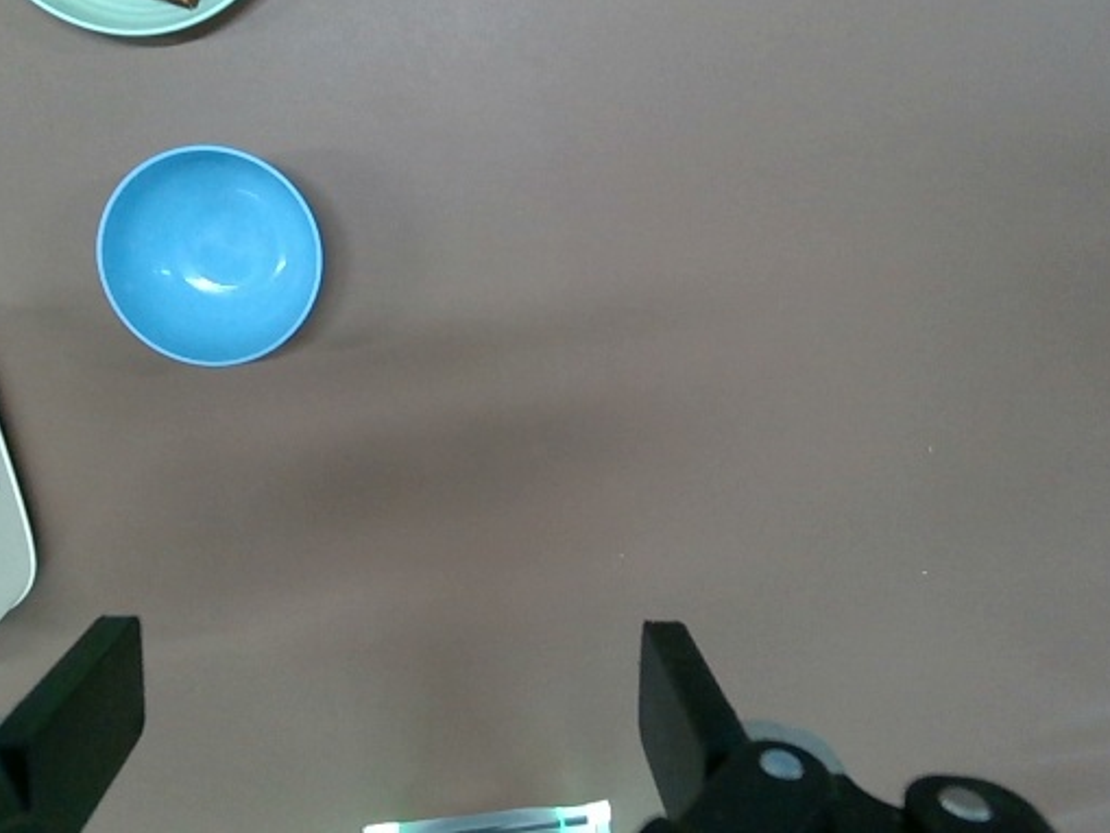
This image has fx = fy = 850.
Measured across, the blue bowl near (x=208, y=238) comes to 13.4 centimeters.
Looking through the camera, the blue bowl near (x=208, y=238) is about 55.1 centimeters away.
